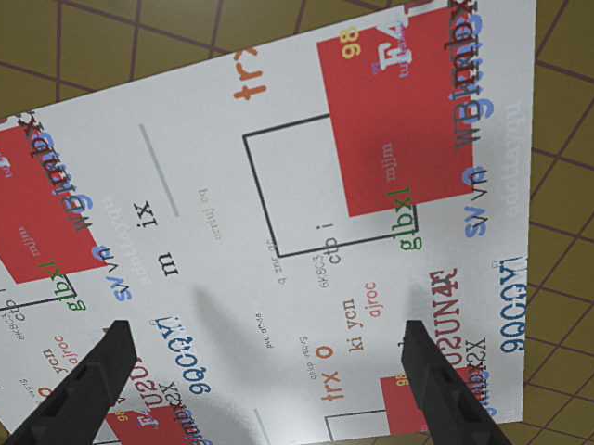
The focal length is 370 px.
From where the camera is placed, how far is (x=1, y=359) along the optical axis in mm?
192

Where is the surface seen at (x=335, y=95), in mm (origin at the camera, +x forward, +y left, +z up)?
(133, -14, 46)

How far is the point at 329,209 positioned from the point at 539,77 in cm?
8.5

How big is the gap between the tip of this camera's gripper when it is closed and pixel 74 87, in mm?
116

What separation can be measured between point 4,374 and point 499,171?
0.267m

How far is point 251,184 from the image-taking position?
0.148 metres

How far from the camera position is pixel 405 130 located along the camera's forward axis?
0.453ft

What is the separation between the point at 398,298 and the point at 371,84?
95mm

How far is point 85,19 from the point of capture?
0.123 m

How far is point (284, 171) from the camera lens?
5.72 inches

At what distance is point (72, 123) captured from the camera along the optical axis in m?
0.138

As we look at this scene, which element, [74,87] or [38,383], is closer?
[74,87]

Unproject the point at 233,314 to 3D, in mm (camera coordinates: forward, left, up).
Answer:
(176, 31, -45)

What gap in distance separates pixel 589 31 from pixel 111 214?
186 millimetres

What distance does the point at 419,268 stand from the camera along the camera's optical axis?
0.537 feet

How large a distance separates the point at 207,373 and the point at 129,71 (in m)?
0.150

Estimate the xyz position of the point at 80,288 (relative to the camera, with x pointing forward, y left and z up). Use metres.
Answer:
(0.171, 0.104, -0.032)

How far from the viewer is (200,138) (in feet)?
0.459

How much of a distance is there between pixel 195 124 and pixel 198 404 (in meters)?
0.156

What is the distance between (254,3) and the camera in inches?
4.75

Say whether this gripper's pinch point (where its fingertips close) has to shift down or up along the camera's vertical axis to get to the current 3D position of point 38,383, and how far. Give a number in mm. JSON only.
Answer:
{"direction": "down", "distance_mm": 50}
